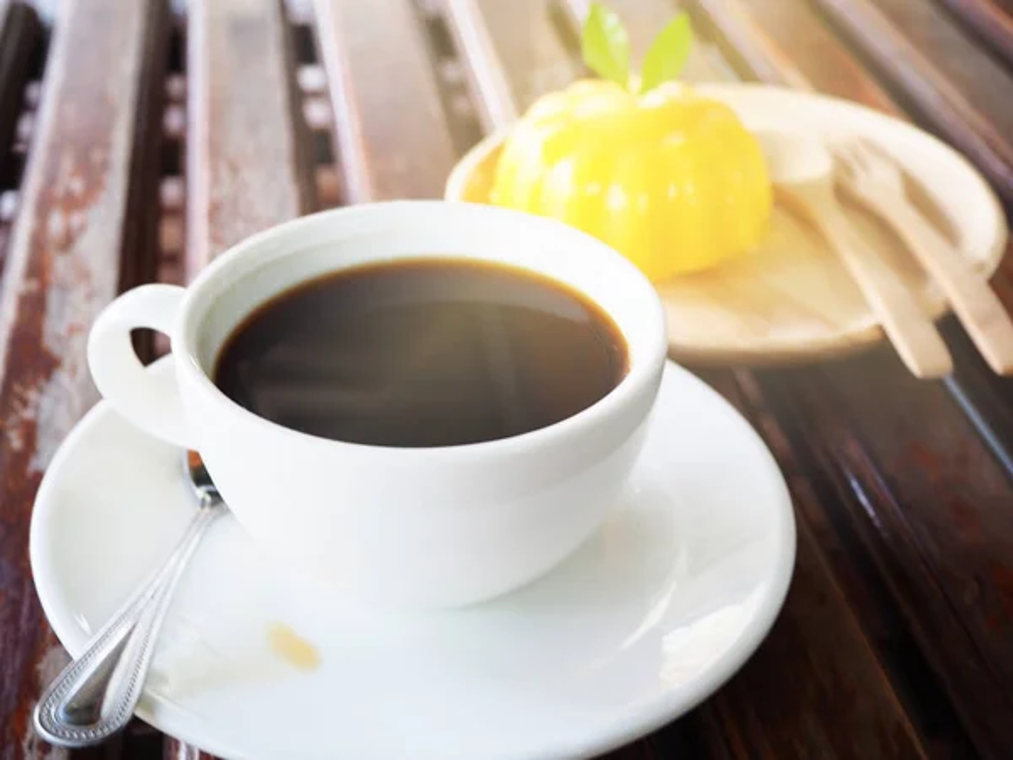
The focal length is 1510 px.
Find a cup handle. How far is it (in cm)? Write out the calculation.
Pixel: (129, 370)
Opposite edges: (125, 293), (156, 436)
Size in pixels = √((156 - 125)² + (436 - 293)²) = 146 px
Real size ≈ 3.0 cm
Depth = focal length × real size / size in pixels = 1510 × 3.0 / 146 = 31.0 cm
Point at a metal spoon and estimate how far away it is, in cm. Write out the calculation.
Pixel: (124, 644)
Opposite edges: (63, 745), (211, 482)
Size in pixels = √((211 - 63)² + (745 - 482)²) = 302 px
Real size ≈ 5.4 cm
Depth = focal length × real size / size in pixels = 1510 × 5.4 / 302 = 27.0 cm
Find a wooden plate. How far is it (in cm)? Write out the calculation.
Pixel: (790, 252)
Opposite edges: (446, 196), (1003, 222)
Size in pixels = √((1003 - 446)² + (222 - 196)²) = 558 px
Real size ≈ 15.2 cm
Depth = focal length × real size / size in pixels = 1510 × 15.2 / 558 = 41.1 cm
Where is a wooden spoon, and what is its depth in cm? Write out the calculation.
Pixel: (858, 257)
Opposite edges: (757, 125), (942, 375)
Size in pixels = √((942 - 757)² + (375 - 125)²) = 311 px
Real size ≈ 8.4 cm
Depth = focal length × real size / size in pixels = 1510 × 8.4 / 311 = 40.8 cm
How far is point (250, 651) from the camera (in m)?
0.28
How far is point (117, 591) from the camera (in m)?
0.29
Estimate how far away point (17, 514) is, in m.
0.32
